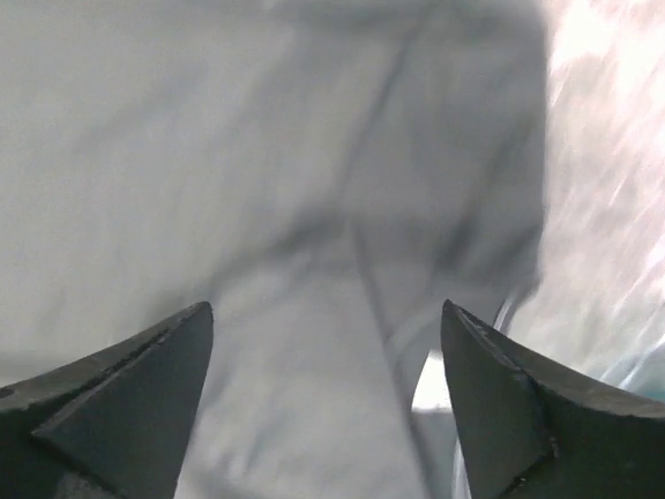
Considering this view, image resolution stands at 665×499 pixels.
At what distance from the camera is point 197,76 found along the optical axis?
7.76 inches

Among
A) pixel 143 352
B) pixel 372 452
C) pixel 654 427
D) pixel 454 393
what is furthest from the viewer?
pixel 372 452

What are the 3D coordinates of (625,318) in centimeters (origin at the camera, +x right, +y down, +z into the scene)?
(16.8, 3.9, 25.5)

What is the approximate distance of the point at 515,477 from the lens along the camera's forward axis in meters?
0.08

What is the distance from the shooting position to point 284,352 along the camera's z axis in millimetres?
233

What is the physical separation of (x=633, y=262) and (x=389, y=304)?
0.457 feet

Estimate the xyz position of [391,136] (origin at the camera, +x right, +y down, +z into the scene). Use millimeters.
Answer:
(28, -53, 213)

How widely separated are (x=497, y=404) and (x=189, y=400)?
0.08 m

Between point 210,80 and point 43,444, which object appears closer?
point 43,444

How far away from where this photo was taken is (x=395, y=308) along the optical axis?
0.772 feet

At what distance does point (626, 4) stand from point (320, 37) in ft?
0.48

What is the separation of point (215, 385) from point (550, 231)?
192mm

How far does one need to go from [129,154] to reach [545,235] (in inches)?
8.14

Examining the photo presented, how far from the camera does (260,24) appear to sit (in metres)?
0.20

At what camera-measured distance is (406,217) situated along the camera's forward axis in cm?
22.4

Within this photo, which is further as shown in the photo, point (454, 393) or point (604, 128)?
point (604, 128)

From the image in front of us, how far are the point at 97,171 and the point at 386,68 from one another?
0.447 feet

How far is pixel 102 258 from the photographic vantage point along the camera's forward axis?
8.29 inches

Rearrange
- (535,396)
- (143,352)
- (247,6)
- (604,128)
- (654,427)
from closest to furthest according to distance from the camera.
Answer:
(654,427), (535,396), (143,352), (247,6), (604,128)

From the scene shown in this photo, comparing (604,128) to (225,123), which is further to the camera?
(604,128)

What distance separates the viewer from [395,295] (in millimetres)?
233

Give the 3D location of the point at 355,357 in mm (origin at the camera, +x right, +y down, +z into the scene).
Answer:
(12, 57, 239)

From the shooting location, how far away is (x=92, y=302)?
0.21 metres
